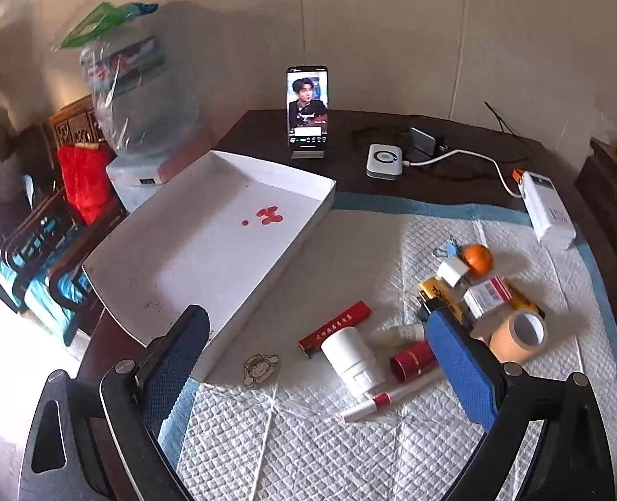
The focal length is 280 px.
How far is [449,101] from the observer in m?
0.582

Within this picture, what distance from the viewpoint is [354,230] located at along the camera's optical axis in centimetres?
36.4

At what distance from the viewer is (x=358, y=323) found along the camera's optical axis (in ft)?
0.912

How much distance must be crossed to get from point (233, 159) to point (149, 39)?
0.436 m

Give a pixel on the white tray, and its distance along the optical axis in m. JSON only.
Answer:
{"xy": [195, 249], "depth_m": 0.359}

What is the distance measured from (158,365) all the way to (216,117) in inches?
33.71

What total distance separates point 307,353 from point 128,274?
0.273 meters

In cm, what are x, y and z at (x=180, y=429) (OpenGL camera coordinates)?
(-12.5, -17.5, -20.8)

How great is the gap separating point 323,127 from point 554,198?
43.5 centimetres

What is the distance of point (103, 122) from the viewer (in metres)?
0.526

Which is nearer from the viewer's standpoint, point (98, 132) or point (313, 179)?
point (313, 179)

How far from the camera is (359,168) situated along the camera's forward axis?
17.99 inches

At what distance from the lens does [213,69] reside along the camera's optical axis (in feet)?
2.097

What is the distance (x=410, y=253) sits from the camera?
0.331m

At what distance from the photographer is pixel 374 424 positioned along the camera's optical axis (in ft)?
0.685

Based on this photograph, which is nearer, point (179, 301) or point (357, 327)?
point (357, 327)

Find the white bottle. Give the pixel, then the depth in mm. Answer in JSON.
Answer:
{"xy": [352, 357], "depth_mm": 223}

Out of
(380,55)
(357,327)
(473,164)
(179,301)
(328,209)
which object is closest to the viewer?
(357,327)

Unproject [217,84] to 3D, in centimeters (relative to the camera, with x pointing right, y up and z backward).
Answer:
(-27.1, 47.9, -67.6)

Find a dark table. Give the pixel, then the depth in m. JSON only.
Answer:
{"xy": [267, 132], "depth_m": 0.577}
